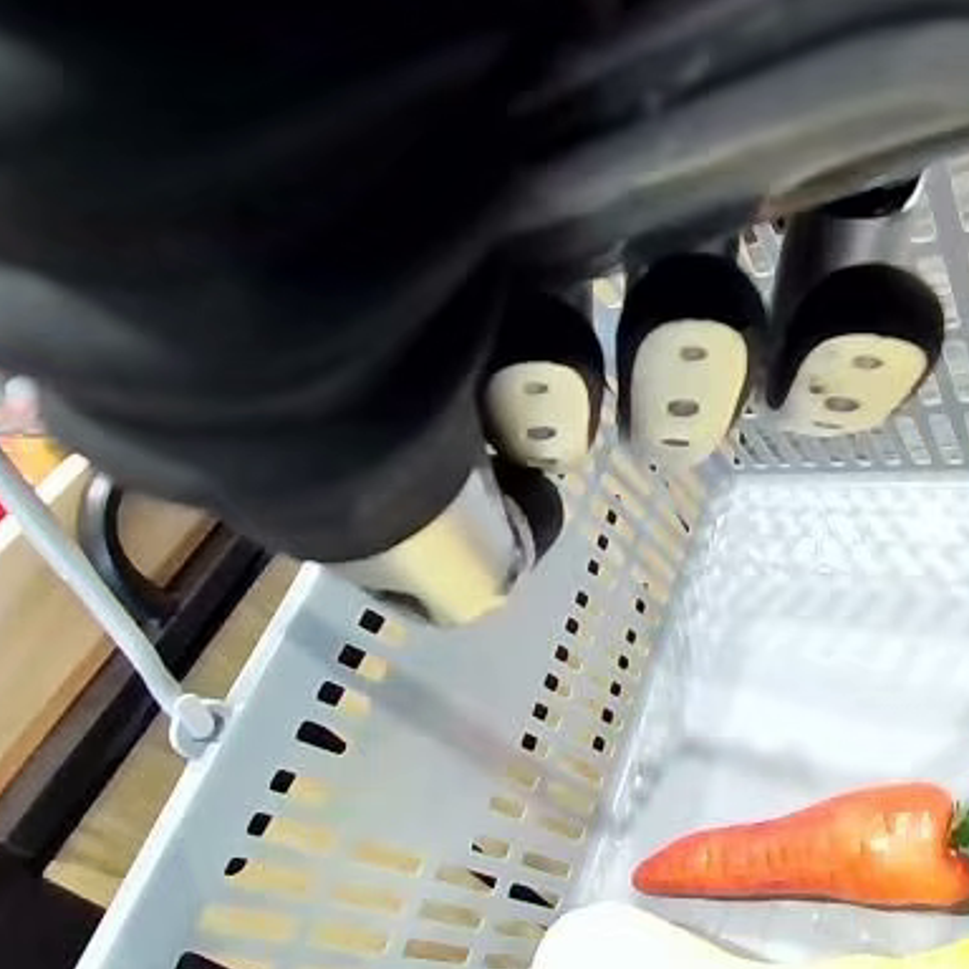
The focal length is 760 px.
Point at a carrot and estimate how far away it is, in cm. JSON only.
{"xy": [876, 846], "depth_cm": 23.2}
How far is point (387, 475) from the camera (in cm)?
7.2
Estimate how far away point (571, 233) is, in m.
0.066
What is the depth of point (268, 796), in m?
0.191
